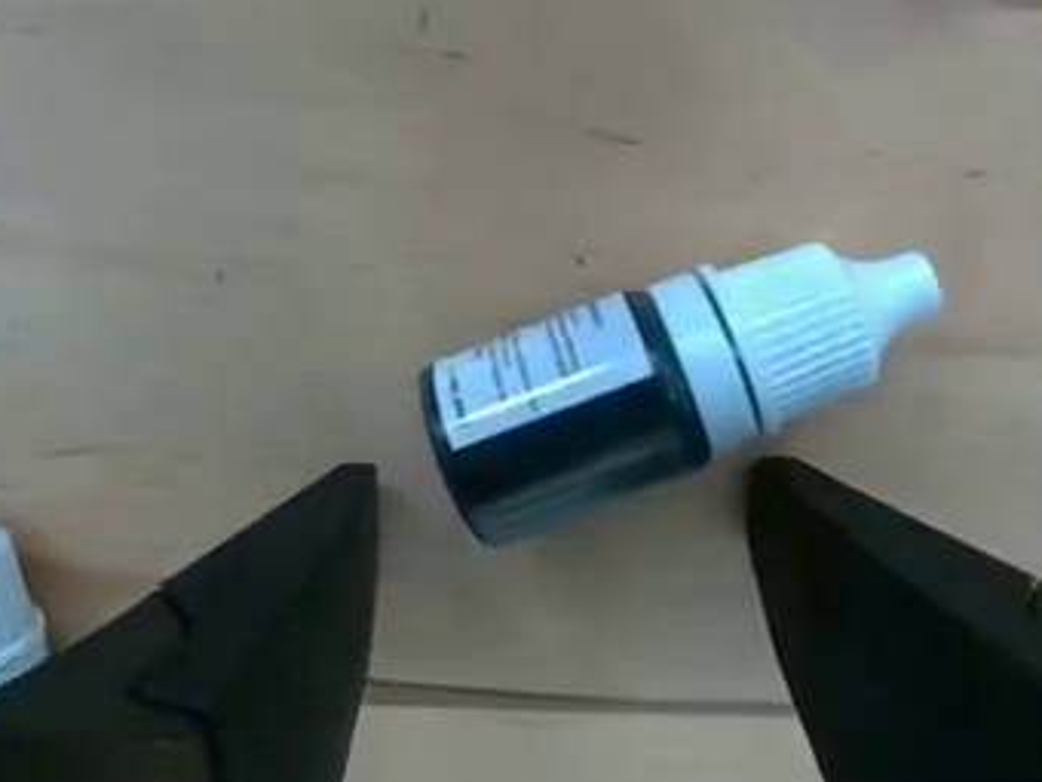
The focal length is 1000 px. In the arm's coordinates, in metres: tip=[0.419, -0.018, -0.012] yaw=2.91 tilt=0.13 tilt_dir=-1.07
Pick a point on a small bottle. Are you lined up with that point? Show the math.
Small bottle: pixel (635, 384)
Spot straight below the gripper: (587, 512)
Gap right in the picture ≈ 0.003 m
Gap up in the picture ≈ 0.021 m
Picture right, in the arm's axes = (cos(yaw), sin(yaw)) = (cos(2.91), sin(2.91)) = (-0.973, 0.230)
Picture up, in the arm's axes = (-sin(yaw), cos(yaw)) = (-0.230, -0.973)
Move = gap right × picture right + gap up × picture up = 0.003 × (-0.973, 0.230) + 0.021 × (-0.230, -0.973) = (-0.008, -0.020) m
Goal = tip + move = (0.419, -0.018) + (-0.008, -0.020) = (0.411, -0.038) m
Length of the move = √((-0.008)² + (-0.020)²) = 0.022 m
Lined up (within 0.02 m)? 0.022 ≥ 0.02, so no
